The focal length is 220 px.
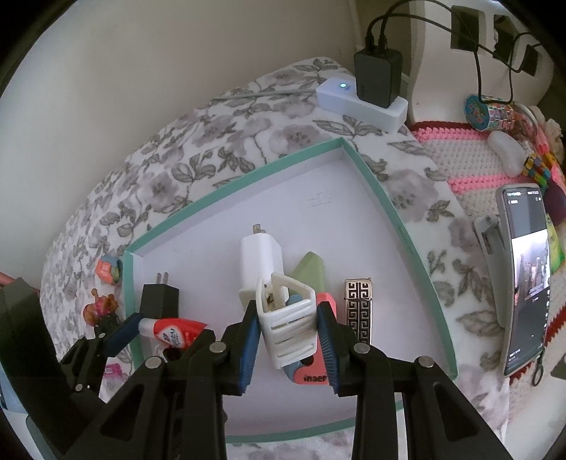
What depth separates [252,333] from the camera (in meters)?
0.090

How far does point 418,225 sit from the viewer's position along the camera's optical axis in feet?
0.558

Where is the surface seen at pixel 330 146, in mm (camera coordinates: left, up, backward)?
(-42, 100, -192)

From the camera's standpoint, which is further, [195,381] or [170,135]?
[170,135]

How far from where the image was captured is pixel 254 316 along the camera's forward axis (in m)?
0.101

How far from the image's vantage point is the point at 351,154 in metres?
0.185

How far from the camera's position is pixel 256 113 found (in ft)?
0.907

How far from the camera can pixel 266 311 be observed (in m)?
0.108

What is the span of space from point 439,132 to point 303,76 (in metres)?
0.240

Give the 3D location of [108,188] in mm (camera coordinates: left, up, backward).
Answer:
(416, 142, -365)

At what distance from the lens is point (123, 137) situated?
1.182ft

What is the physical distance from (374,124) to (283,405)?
0.309 m

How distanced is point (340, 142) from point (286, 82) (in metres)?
0.213

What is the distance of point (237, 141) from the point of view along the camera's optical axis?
10.18 inches

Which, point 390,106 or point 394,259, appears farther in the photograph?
point 390,106

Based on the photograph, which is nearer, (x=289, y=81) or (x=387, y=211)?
(x=387, y=211)

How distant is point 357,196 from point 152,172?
32.9 centimetres

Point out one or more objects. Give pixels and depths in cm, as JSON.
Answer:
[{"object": "white power strip", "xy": [360, 105], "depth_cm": 20.3}, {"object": "white charger", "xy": [260, 268], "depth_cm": 15.0}, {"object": "white slotted clip", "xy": [288, 325], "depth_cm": 10.7}]
